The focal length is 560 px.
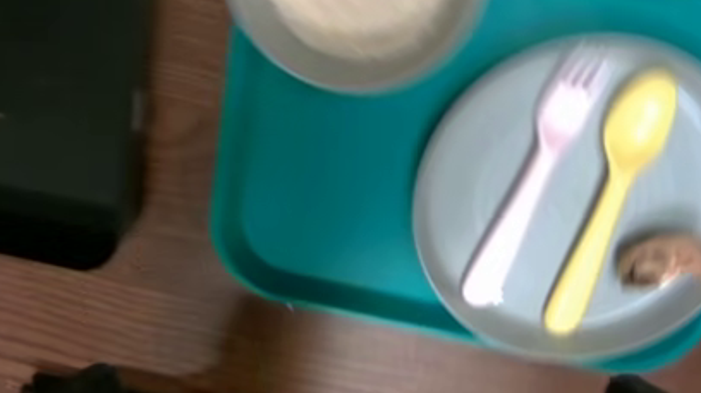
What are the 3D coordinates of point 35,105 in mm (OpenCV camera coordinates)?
(-186, -54, 333)

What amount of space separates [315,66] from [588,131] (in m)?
0.153

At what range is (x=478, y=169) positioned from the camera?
1.035ft

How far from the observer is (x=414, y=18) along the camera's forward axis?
11.26 inches

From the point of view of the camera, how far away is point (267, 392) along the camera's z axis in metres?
0.382

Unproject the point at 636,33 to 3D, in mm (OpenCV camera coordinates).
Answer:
(150, -86, 288)

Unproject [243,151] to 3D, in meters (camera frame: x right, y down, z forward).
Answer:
(-0.062, -0.026, 0.327)

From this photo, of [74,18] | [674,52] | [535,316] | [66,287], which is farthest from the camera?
[66,287]

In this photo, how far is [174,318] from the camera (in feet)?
1.216

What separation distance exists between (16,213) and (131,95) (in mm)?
113

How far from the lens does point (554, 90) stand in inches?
11.64

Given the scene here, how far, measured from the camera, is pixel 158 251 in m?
0.357

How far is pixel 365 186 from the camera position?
0.328 m

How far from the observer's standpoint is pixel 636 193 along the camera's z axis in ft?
1.022

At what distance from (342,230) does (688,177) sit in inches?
7.81

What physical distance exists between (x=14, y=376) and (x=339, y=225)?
263mm

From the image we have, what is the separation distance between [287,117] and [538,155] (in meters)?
0.143

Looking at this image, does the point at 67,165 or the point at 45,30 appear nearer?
the point at 45,30

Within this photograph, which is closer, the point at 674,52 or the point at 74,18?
the point at 674,52

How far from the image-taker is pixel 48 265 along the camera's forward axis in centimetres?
36.7

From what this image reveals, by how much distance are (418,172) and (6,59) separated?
247mm

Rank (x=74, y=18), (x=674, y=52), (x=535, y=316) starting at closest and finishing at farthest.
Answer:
(x=674, y=52), (x=74, y=18), (x=535, y=316)

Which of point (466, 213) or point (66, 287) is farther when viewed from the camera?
point (66, 287)
